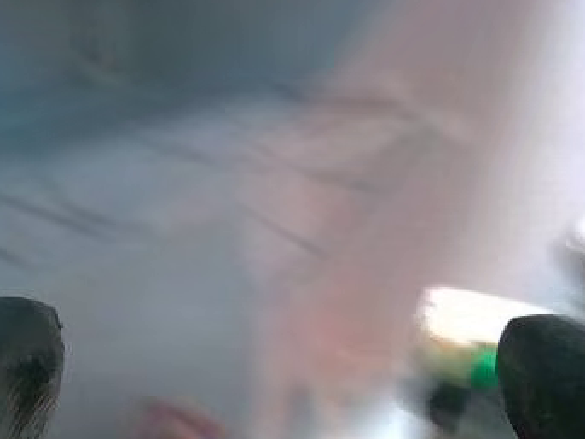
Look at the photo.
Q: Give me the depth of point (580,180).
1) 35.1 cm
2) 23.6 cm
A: 1)
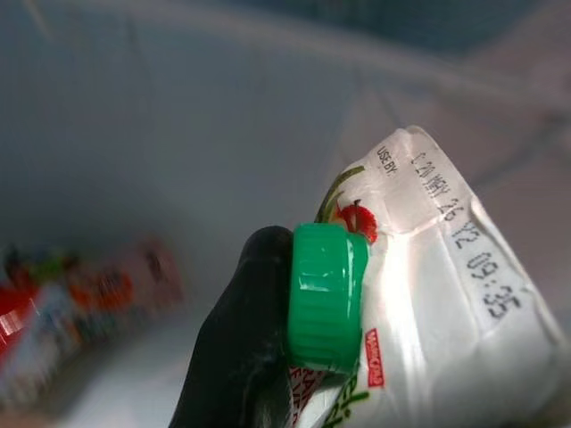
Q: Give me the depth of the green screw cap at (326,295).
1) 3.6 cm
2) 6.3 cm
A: 2)
